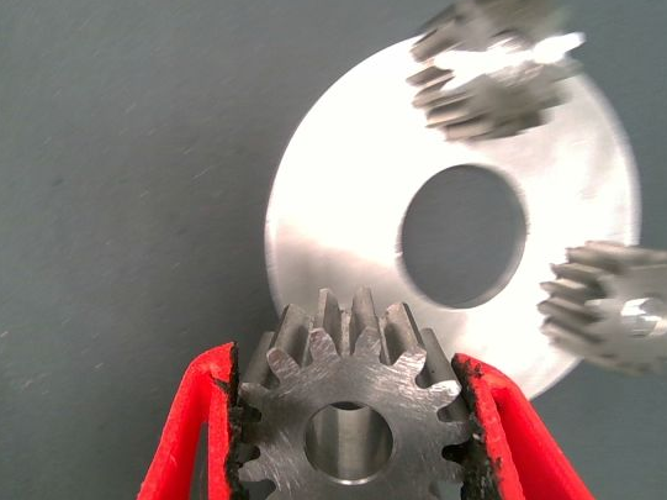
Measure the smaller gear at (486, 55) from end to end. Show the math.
Physical size ≈ 4.3 cm
Edge pixels: (451, 5), (536, 124)
Apparent size = √((536 − 451)² + (124 − 5)²) = 146 px
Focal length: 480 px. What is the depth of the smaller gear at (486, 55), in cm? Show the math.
Depth = focal length × physical size / apparent size = 480 × 4.3 / 146 = 14.1 cm
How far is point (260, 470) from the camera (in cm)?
8.2
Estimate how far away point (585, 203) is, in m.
0.177
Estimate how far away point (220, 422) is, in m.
0.074
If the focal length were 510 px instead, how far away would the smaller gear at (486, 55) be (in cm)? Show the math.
Depth = focal length × physical size / apparent size = 510 × 4.3 / 146 = 15.0 cm
